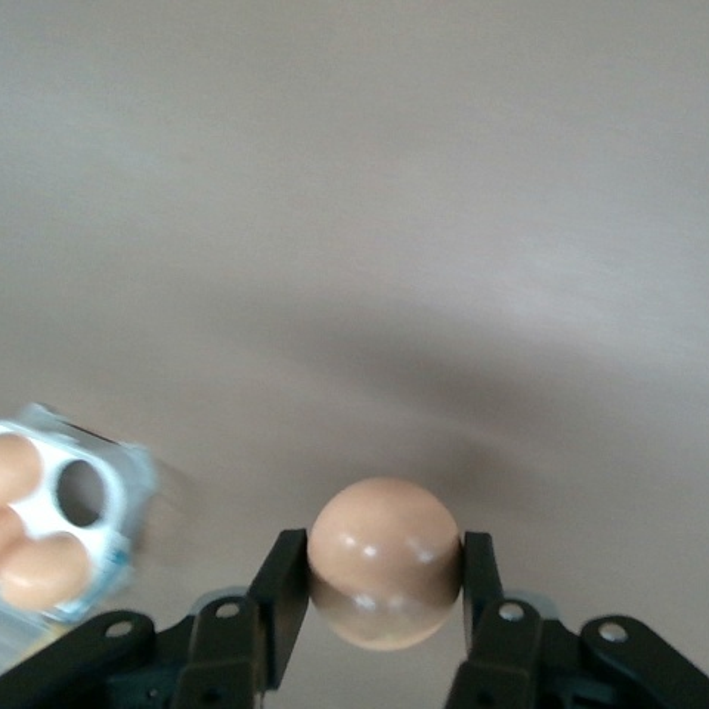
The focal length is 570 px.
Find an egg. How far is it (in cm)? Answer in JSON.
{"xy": [384, 545], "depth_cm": 14.2}
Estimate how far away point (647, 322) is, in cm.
29.4
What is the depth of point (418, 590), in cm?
14.2
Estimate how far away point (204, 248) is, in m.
0.332
